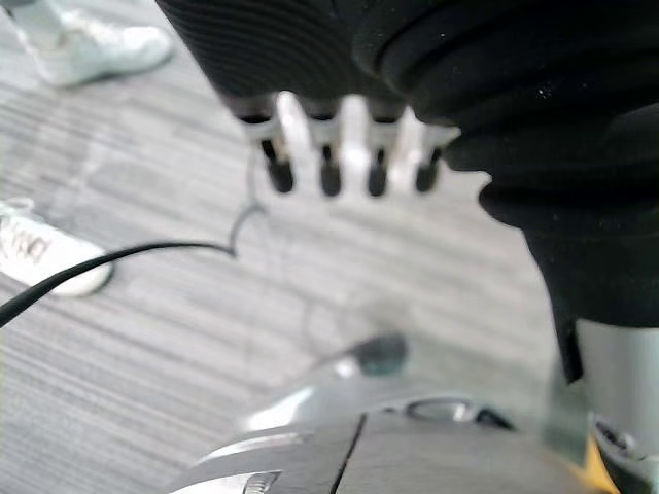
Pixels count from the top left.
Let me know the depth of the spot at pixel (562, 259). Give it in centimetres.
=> 6.4 cm.
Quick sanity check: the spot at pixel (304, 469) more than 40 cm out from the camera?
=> No.
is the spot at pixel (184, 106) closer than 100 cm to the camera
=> Yes.
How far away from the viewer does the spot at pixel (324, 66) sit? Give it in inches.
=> 3.0 in.
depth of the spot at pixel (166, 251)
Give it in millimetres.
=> 545 mm.
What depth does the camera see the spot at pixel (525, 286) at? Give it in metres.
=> 0.573 m.
